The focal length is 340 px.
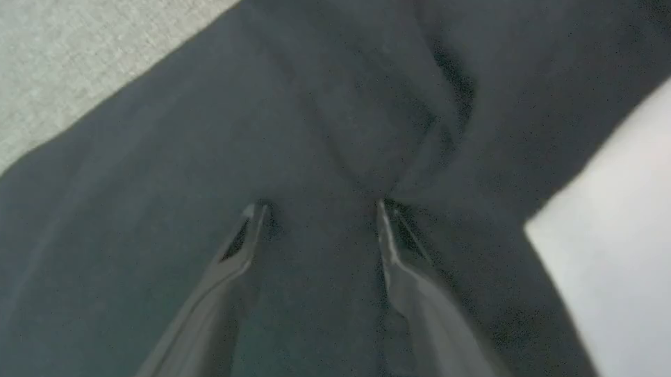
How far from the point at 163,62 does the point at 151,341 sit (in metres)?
0.088

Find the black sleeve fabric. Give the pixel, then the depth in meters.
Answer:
(346,94), 0.104 meters

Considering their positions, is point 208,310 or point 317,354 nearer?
point 208,310

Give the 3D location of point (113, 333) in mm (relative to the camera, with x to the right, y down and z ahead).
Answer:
(-68, 45, 107)

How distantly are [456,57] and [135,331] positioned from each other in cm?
12.8

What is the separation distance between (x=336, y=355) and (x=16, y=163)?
12.4 cm

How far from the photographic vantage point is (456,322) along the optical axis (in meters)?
0.068

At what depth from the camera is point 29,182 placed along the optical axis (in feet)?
0.368

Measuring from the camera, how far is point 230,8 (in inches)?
4.26

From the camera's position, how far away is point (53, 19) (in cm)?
12.1

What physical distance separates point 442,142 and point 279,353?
3.06 inches

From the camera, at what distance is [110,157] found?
10.8cm

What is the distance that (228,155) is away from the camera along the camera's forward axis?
4.05 inches

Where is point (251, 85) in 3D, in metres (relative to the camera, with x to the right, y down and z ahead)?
(-0.026, -0.031, 0.102)

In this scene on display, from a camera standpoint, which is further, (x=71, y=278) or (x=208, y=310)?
(x=71, y=278)

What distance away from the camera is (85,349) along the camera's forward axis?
0.351ft

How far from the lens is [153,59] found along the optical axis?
11.0 centimetres
